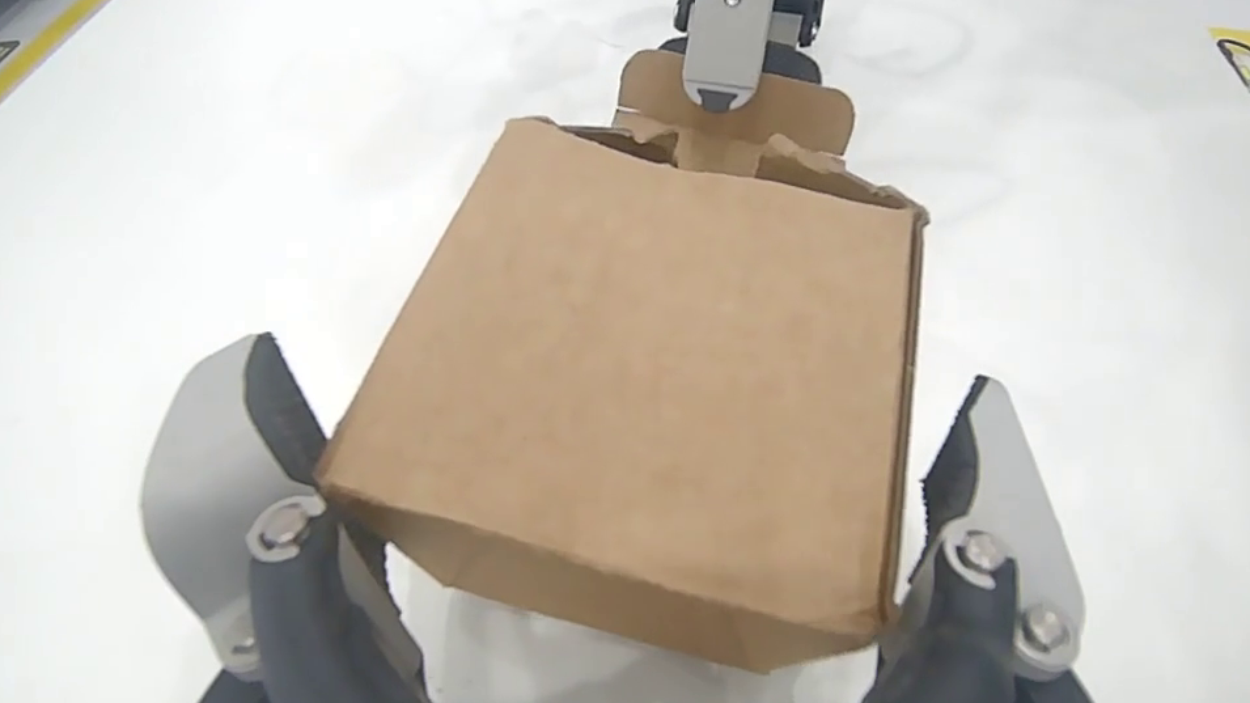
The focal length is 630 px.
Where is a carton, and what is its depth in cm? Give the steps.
Pixel: (645, 386)
Edge pixels: (419, 278), (907, 413)
Span in pixels = √((907 − 419)² + (413 − 278)²) = 506 px
Physical span ≈ 8.4 cm
Distance = focal length × physical span / span in pixels = 630 × 8.4 / 506 = 10.5 cm
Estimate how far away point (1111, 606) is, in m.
0.152
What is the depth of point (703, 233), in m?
0.113
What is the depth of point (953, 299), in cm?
20.9
